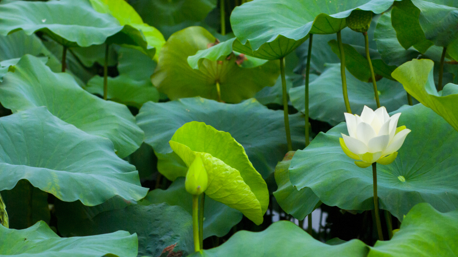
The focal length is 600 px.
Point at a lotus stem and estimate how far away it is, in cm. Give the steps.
Pixel: (307, 94)
Edges: (306, 144), (311, 33)
Apparent size = √((311 - 306)² + (144 - 33)²) = 111 px
Physical size ≈ 29.2 cm
Depth = focal length × physical size / apparent size = 600 × 29.2 / 111 = 157.8 cm
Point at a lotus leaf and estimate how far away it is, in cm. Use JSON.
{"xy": [405, 171], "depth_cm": 126.4}
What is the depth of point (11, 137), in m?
1.371
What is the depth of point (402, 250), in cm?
96.0
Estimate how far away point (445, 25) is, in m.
1.467
